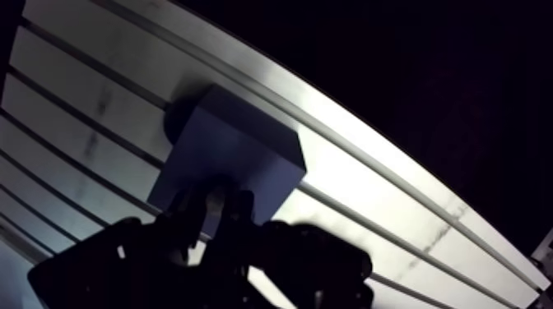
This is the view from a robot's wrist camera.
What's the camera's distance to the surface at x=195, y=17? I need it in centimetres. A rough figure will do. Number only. 21
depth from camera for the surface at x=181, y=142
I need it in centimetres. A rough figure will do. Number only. 18
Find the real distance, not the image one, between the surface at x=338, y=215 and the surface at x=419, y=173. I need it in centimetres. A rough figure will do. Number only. 8
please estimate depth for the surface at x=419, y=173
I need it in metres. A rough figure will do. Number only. 0.26
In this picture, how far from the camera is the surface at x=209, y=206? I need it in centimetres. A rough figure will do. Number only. 18
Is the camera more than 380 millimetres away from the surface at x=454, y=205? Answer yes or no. no
